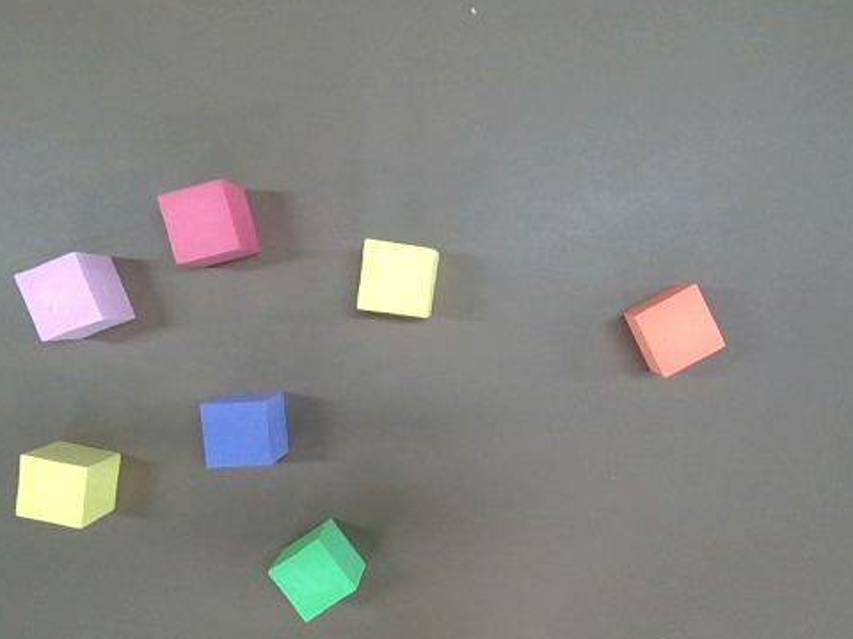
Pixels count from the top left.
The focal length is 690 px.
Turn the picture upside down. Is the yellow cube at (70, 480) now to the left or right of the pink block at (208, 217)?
right
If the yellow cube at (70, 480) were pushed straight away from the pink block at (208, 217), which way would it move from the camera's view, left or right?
left
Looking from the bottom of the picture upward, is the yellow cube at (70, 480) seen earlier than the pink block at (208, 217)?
yes
